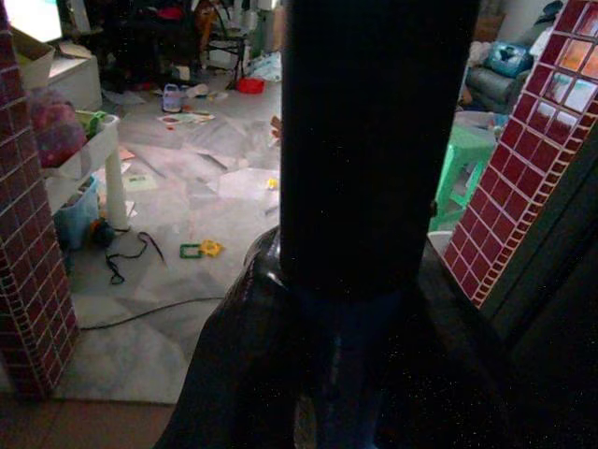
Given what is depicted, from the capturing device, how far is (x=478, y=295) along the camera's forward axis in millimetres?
794

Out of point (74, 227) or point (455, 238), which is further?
point (74, 227)

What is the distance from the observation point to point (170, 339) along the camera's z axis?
1.022 meters

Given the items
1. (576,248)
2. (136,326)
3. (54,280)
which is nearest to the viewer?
(576,248)

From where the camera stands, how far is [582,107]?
1.914 feet

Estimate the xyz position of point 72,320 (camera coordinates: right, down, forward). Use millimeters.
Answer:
(-552, 245, 925)

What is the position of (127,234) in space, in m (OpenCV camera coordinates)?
(-0.606, 0.052, 1.344)

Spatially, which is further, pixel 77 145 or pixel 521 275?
pixel 77 145

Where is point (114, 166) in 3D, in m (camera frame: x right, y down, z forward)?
(-0.585, -0.170, 1.205)

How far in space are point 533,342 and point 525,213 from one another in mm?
302

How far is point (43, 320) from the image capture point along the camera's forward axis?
30.74 inches

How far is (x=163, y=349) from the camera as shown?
3.267ft

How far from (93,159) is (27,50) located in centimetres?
33.2

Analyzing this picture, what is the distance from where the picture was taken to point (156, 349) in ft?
3.256

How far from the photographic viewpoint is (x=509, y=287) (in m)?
0.747

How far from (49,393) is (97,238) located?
1.730 ft

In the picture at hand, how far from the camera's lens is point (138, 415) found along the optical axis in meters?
0.854

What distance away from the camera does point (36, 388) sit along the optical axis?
2.686 ft

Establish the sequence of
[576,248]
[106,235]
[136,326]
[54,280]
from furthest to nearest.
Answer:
[106,235], [136,326], [54,280], [576,248]

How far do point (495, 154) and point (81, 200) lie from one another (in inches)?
45.76

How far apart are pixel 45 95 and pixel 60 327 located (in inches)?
21.00

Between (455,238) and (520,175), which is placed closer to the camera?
(520,175)

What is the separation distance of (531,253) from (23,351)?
0.985 m
